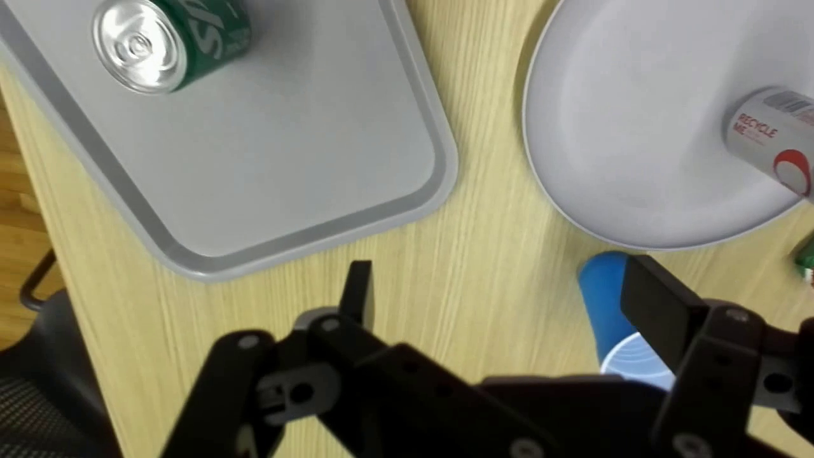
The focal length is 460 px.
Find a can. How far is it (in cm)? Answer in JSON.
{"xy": [165, 40], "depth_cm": 25.9}
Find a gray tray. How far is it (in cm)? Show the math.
Location: (255, 167)
Endpoints: (66, 140), (453, 140)
Apparent span = 453 - 66 = 387 px
True span ≈ 32.3 cm
Distance from the camera = focal length · true span / apparent span = 460 · 32.3 / 387 = 38.4 cm
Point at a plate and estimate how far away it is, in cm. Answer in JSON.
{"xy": [645, 67], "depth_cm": 35.0}
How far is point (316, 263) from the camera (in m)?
0.455
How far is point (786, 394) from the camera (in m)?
0.109
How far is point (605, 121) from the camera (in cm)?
37.1
